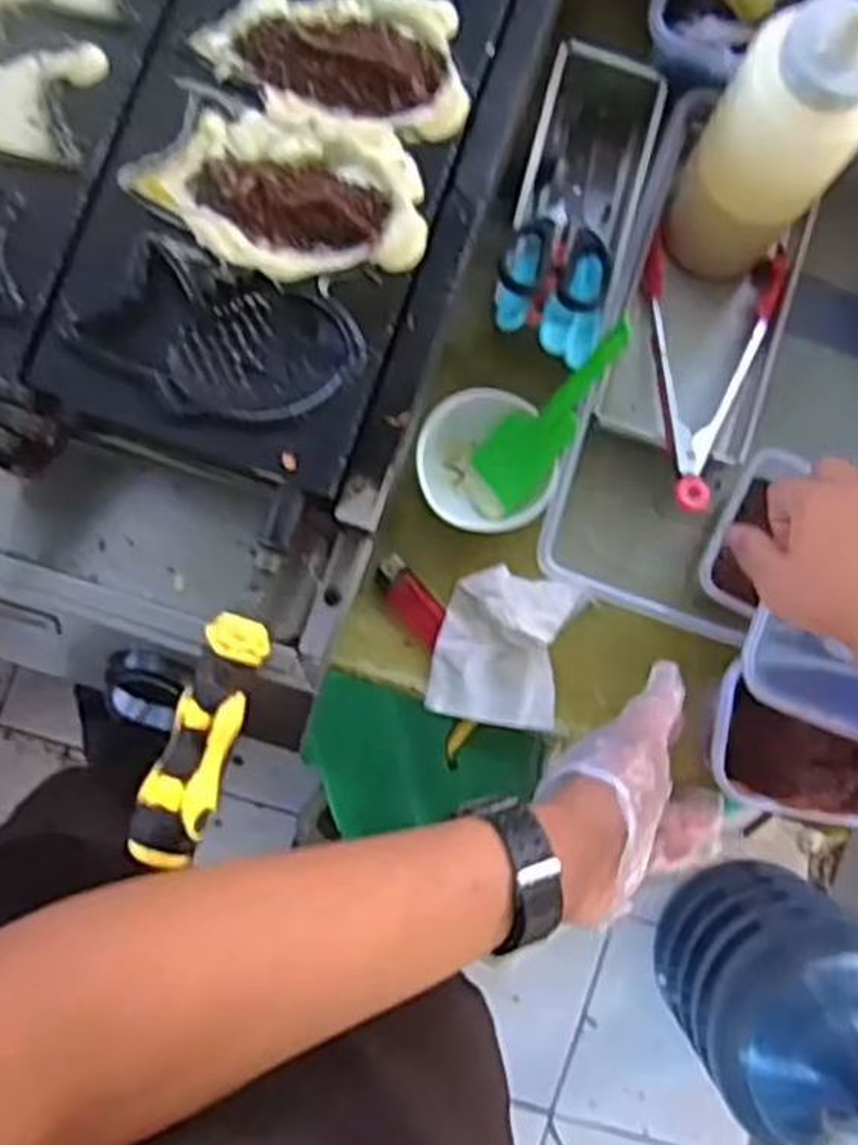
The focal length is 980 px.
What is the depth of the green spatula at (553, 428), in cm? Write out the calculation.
Opposite edges: (629, 322), (482, 489)
Real size ≈ 14.7 cm
Apparent size = sqrt((629 - 482)^2 + (489 - 322)^2) = 222 px
Distance = focal length * real size / apparent size = 980 * 14.7 / 222 = 64.9 cm
